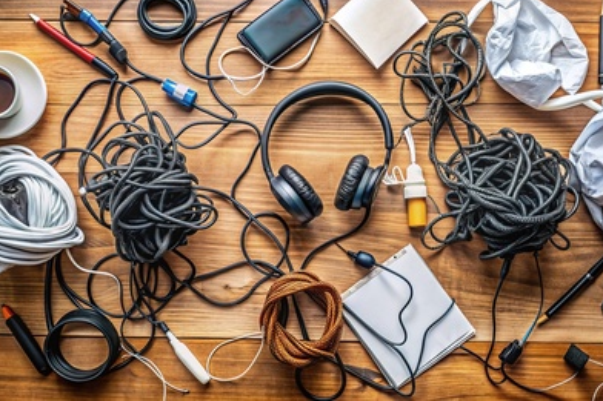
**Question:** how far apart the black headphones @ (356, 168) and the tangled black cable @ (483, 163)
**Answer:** 0.17 m.

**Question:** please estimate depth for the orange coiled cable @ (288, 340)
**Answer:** 1.40 m.

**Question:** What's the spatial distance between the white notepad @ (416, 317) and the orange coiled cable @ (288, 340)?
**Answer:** 0.19 m.

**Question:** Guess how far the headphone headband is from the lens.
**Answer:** 1.45 m.

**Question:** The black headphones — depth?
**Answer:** 1.40 m.

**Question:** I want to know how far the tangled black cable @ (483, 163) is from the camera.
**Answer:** 1.42 m.

